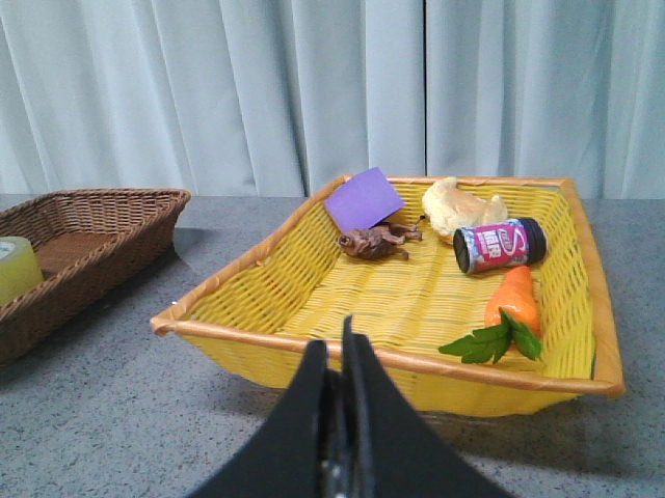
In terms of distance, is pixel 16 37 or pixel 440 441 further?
pixel 16 37

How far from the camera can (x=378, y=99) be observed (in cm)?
72.9

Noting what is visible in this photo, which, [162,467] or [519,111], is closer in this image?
[162,467]

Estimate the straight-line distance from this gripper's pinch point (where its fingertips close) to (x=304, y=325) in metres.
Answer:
0.35

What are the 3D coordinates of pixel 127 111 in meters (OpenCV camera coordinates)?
(-0.341, -0.212, 0.869)

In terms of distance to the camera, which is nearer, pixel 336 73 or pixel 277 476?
pixel 277 476

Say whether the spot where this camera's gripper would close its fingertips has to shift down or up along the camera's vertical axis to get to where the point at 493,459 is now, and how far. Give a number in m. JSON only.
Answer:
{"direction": "down", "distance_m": 0.108}

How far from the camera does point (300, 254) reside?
542mm

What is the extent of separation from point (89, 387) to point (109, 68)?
1.970 feet

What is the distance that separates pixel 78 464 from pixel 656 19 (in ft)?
2.42

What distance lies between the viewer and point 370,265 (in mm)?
569

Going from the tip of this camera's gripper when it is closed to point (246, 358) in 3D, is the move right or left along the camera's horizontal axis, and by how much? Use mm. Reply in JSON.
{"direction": "left", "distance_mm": 60}

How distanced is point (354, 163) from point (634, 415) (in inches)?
21.04

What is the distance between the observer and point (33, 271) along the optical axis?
555 mm

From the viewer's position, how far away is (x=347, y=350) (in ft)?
0.34

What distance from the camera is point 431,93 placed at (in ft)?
2.32

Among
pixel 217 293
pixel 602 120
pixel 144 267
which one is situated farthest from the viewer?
pixel 602 120

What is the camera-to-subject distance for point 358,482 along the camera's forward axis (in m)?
0.07

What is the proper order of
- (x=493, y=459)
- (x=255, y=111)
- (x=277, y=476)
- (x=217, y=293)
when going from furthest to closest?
(x=255, y=111), (x=217, y=293), (x=493, y=459), (x=277, y=476)

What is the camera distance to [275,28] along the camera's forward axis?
2.439ft

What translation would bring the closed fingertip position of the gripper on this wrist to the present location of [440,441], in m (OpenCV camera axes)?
(0.013, -0.003, -0.043)

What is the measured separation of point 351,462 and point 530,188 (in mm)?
567

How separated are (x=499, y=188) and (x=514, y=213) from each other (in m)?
0.04

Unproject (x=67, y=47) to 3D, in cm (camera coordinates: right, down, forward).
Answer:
(-42.6, -30.9, 83.9)

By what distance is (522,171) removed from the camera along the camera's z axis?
2.390ft

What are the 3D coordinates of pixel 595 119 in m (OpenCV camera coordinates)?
(0.353, -0.155, 0.683)

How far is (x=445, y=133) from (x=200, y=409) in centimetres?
50.9
